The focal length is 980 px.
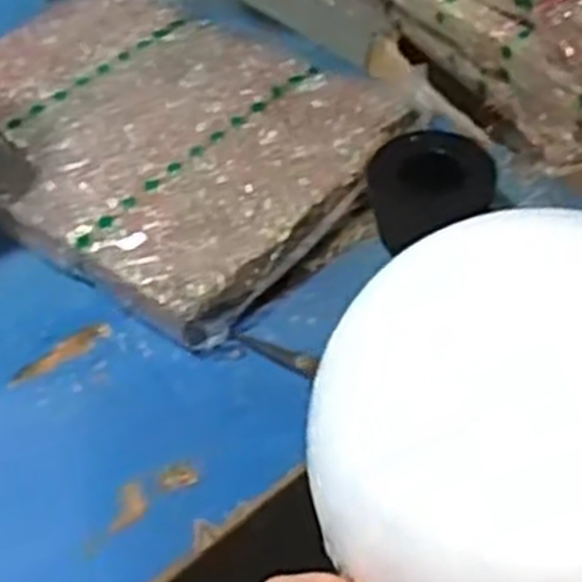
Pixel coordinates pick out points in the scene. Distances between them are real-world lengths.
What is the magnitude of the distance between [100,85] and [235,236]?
301 mm

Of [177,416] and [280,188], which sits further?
[280,188]

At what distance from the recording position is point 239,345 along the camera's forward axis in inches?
34.07

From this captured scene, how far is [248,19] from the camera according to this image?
3.914ft

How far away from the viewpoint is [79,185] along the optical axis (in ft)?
3.114

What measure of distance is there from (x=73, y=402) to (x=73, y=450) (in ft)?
0.174

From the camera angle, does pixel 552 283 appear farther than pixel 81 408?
No

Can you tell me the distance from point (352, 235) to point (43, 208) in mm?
294

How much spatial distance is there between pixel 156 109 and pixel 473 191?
0.356 m

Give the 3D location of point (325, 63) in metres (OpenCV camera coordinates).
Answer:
(0.040, -0.263, 1.119)

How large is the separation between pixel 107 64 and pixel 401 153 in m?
0.395

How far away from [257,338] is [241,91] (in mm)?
309

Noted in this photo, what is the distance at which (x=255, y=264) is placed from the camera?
0.875 m

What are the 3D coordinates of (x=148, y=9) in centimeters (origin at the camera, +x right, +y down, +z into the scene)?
(-17.1, -33.8, 116.7)

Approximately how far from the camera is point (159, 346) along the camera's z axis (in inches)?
34.64

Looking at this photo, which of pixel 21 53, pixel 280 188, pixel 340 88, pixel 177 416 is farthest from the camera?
pixel 21 53

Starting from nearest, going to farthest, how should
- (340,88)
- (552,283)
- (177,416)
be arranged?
(552,283), (177,416), (340,88)

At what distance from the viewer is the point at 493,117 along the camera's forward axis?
117.5cm

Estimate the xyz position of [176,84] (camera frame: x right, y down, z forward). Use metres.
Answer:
(-0.124, -0.225, 1.062)

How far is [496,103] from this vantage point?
44.18 inches

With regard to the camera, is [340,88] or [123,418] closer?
[123,418]

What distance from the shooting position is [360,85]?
1018mm

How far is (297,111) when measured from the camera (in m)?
1.000
